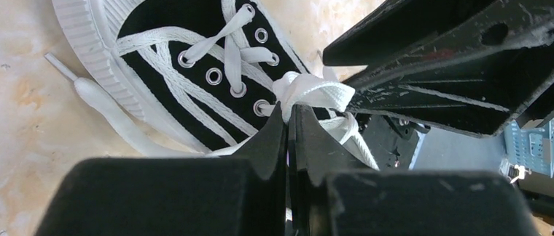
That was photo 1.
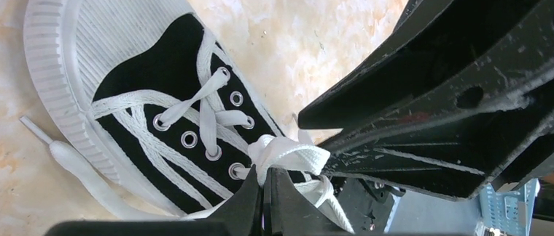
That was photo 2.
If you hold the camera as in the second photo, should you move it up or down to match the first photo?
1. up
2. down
2. down

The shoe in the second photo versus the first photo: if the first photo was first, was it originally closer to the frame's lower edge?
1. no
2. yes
1. no

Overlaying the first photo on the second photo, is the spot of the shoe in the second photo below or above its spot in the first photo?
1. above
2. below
2. below

